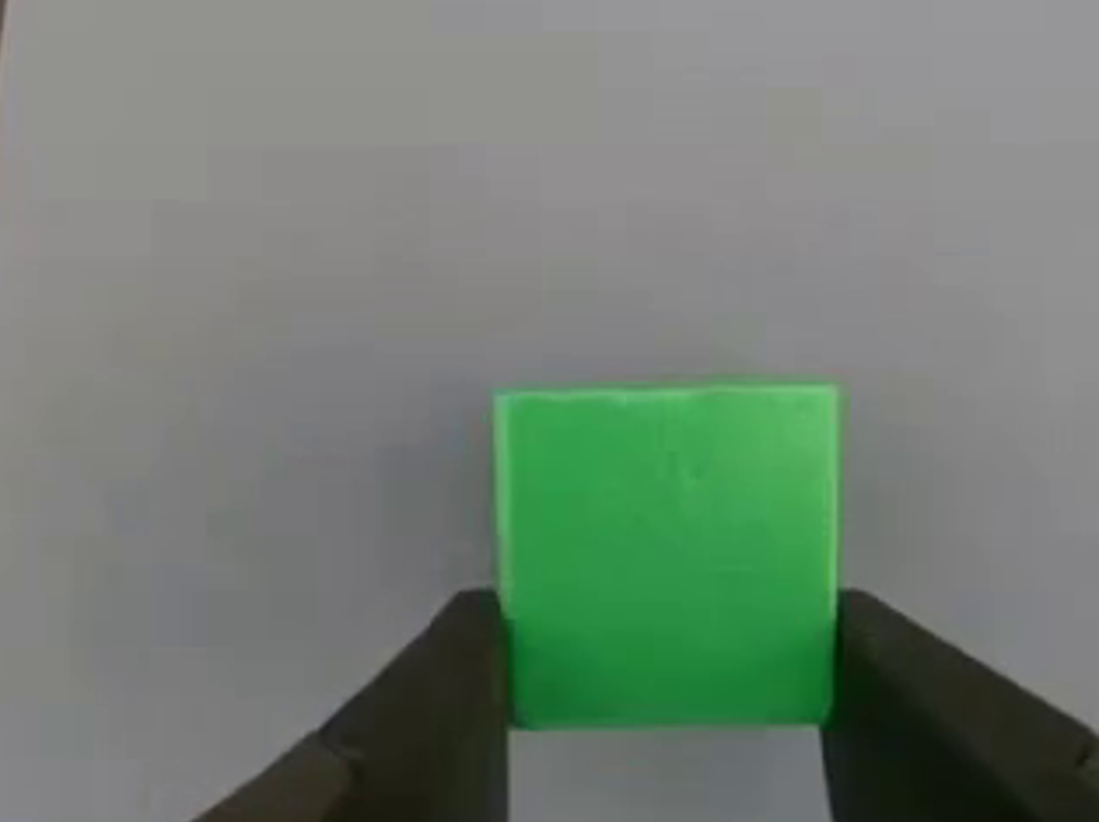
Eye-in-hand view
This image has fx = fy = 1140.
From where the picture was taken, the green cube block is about 0.097 meters away.
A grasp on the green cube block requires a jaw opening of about 0.029 meters.
